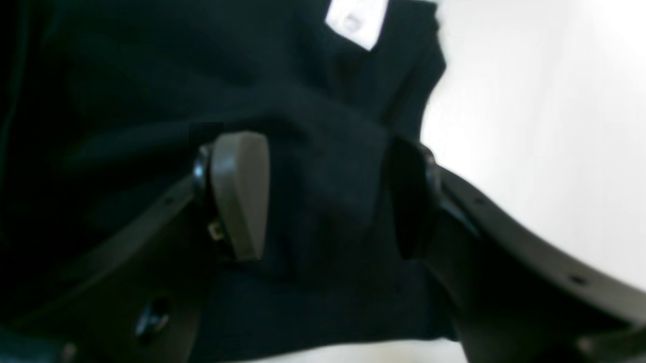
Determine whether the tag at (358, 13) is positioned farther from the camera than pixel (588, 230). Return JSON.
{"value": false}
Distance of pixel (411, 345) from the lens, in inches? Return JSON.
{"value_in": 8.0}
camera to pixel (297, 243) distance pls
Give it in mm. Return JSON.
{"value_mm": 186}
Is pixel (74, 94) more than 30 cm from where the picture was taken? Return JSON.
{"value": false}
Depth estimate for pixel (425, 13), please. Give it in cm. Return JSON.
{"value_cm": 20.8}
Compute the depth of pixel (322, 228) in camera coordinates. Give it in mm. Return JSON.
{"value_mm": 189}
